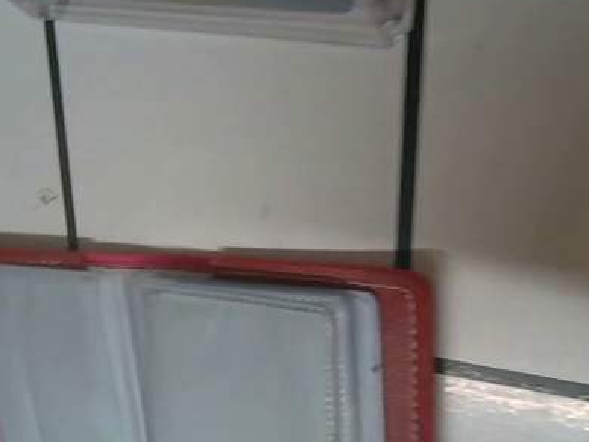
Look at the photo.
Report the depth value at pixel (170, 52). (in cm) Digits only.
15.3
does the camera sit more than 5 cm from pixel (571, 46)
yes
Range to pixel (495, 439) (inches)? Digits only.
5.3
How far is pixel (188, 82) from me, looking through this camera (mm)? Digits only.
152
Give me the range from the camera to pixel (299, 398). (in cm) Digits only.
14.6
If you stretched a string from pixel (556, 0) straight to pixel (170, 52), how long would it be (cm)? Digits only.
8.9
